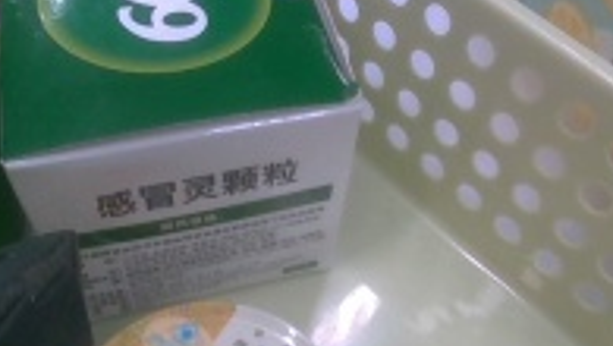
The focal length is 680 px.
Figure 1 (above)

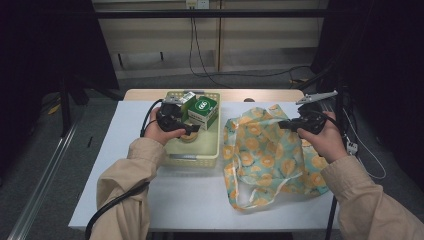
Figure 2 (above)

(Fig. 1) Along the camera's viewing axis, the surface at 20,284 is 7.5 centimeters out.
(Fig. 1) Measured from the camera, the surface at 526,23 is 16.3 centimeters away.
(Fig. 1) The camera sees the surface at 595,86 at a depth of 15.6 centimeters.
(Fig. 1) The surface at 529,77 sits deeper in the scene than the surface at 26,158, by 3.4 centimeters.
